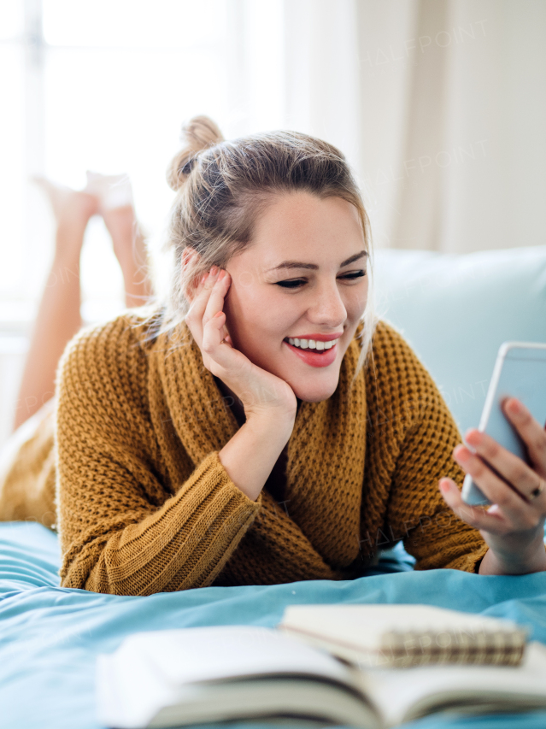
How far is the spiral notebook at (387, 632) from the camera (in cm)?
57.3
